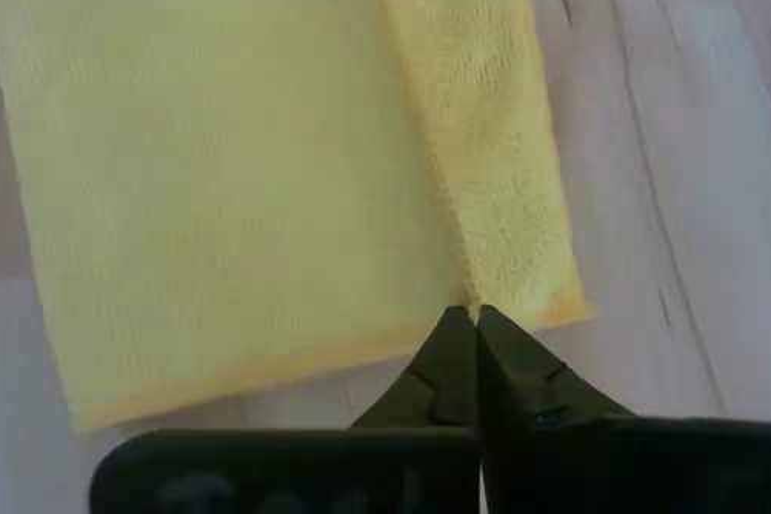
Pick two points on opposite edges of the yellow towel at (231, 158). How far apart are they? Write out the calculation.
Physical size ≈ 16.3 cm
Edge pixels: (24, 196), (545, 101)
Apparent size = √((545 − 24)² + (196 − 101)²) = 530 px
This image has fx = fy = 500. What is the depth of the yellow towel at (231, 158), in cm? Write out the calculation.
Depth = focal length × physical size ÷ apparent size = 500 × 16.3 ÷ 530 = 15.4 cm
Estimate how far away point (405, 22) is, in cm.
16.3
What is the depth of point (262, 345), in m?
0.149
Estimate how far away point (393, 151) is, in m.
0.160
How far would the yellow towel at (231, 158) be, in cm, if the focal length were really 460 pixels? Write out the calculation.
Depth = focal length × physical size ÷ apparent size = 460 × 16.3 ÷ 530 = 14.1 cm
